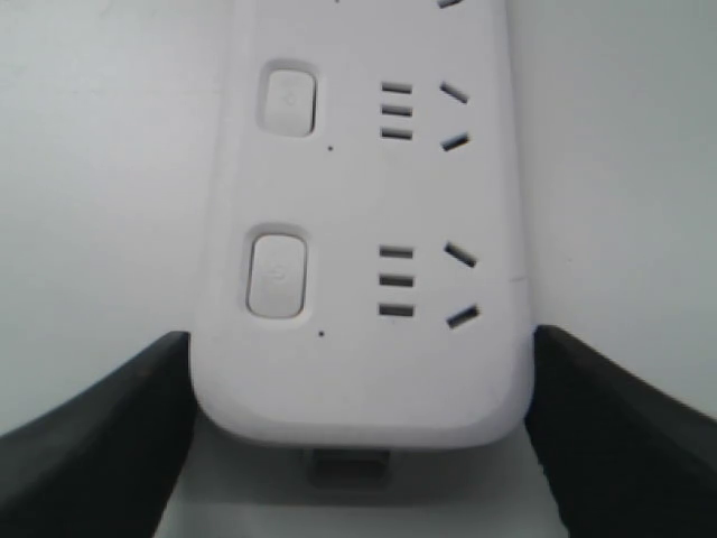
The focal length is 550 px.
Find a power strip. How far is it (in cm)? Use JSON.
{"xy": [364, 318], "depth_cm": 11.3}
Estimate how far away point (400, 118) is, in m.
0.130
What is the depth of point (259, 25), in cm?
13.3
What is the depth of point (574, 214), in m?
0.162
